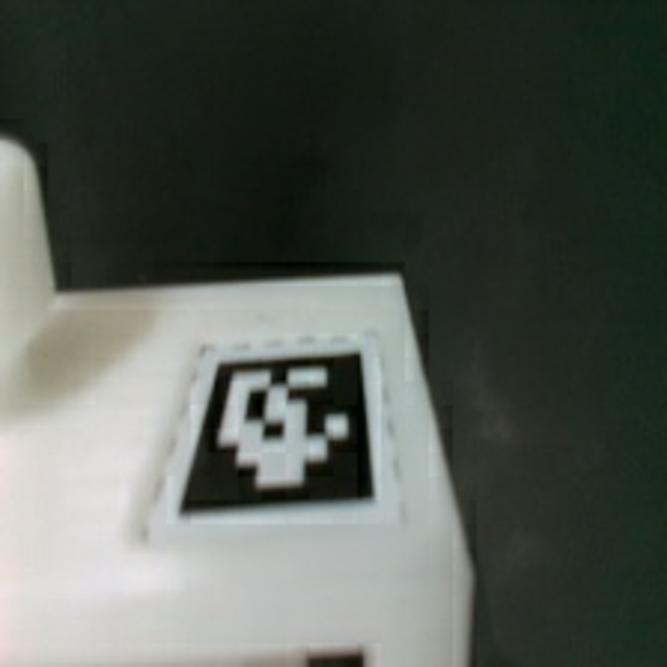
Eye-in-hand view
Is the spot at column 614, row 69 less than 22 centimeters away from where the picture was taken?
Yes.

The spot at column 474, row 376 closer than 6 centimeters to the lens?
No.

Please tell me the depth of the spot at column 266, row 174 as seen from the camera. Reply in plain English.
About 12.7 centimeters.

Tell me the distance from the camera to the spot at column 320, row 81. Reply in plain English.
About 12.2 centimeters.

